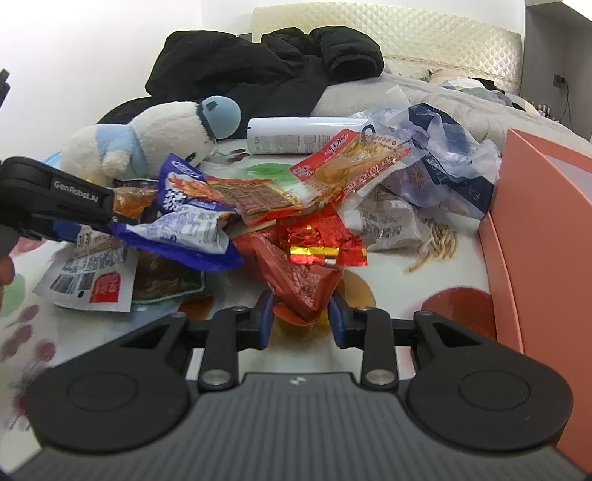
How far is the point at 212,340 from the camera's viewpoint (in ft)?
0.241

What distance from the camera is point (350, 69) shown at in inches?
20.11

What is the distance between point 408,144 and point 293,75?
403 millimetres

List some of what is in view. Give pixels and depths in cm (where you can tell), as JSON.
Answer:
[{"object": "table", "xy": [427, 283], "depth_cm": 20.5}, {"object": "orange box", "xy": [543, 238]}, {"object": "white bottle", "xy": [295, 134], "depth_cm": 38.8}, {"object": "red packet", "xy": [298, 276], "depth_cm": 14.3}]

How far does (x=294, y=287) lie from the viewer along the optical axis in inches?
5.43

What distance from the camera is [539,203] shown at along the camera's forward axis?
12.7 centimetres

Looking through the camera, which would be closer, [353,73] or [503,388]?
[503,388]

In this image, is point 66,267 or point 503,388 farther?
point 66,267

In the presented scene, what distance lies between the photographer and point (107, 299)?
0.577ft

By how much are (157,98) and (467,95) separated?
2.818ft

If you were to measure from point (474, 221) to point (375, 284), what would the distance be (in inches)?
6.39

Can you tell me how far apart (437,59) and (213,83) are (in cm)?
148.6

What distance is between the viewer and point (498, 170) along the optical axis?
0.214 m

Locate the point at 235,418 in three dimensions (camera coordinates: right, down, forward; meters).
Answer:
(-0.012, 0.034, 0.045)

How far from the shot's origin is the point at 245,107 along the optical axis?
1.531ft

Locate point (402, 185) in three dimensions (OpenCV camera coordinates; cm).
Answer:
(10.7, -5.5, 26.4)

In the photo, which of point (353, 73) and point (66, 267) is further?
point (353, 73)

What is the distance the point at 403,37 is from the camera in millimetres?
1248
